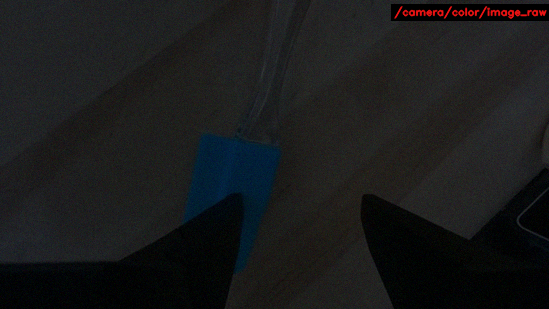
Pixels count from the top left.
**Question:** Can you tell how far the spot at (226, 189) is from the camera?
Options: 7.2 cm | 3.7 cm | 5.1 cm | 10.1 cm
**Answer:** 10.1 cm

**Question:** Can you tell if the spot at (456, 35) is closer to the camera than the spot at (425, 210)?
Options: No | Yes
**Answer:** Yes

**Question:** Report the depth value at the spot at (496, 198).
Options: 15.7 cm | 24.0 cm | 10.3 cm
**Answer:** 15.7 cm

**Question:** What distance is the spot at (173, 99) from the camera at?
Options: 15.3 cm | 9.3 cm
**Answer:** 9.3 cm

